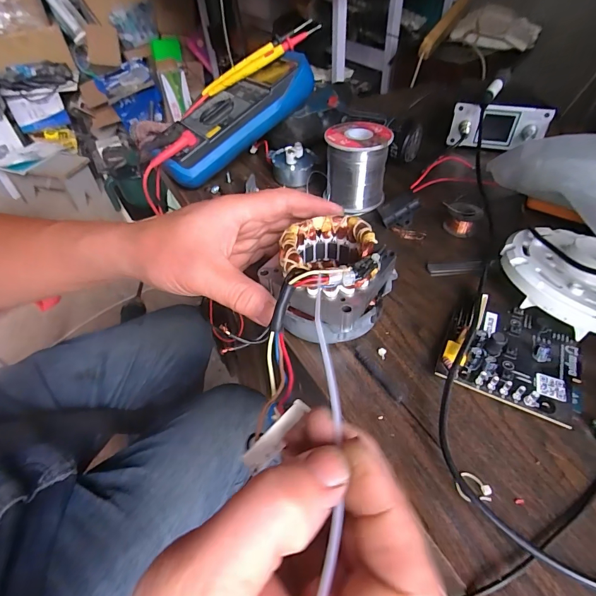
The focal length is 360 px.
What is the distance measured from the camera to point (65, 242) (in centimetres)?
25.1

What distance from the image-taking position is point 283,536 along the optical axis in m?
0.110

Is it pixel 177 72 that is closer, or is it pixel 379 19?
pixel 379 19

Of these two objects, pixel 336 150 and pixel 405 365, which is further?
pixel 336 150

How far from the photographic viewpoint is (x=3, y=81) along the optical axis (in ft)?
6.272

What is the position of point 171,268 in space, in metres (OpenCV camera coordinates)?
(-0.080, -0.019, 0.229)

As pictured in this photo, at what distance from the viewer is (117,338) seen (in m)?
0.515

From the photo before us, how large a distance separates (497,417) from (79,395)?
1.586ft

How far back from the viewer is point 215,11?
1.652m

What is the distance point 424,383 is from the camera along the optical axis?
227mm

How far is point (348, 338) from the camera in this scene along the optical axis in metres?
0.242

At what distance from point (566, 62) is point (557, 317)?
3.753ft

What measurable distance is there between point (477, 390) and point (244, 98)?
14.63 inches

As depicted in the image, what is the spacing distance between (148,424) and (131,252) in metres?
0.334

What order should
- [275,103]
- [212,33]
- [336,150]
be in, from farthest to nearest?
[212,33]
[275,103]
[336,150]

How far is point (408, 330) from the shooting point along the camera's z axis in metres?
0.257

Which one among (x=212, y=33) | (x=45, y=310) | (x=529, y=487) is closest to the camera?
(x=529, y=487)

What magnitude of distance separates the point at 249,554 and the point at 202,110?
437 millimetres

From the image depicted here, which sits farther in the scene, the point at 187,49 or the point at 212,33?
the point at 187,49

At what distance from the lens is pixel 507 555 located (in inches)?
6.49

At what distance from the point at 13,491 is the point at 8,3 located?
8.968 ft

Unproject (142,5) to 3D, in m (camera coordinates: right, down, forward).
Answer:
(-0.911, -1.710, 2.121)

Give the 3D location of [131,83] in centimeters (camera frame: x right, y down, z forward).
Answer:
(-86.4, -111.2, 187.4)
